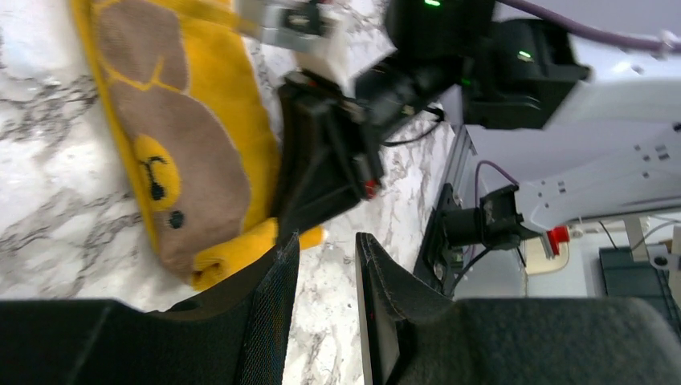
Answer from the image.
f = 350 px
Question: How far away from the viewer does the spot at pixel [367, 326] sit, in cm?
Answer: The depth is 9.7 cm.

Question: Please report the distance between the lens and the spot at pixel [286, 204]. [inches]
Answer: That's 10.4 in.

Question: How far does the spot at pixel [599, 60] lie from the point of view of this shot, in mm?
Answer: The depth is 251 mm.

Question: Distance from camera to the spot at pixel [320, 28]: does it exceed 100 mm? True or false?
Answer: True.

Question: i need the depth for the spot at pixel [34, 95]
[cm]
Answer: 19.0 cm from the camera.

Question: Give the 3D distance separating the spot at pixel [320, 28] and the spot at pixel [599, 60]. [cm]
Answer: approx 20.6 cm

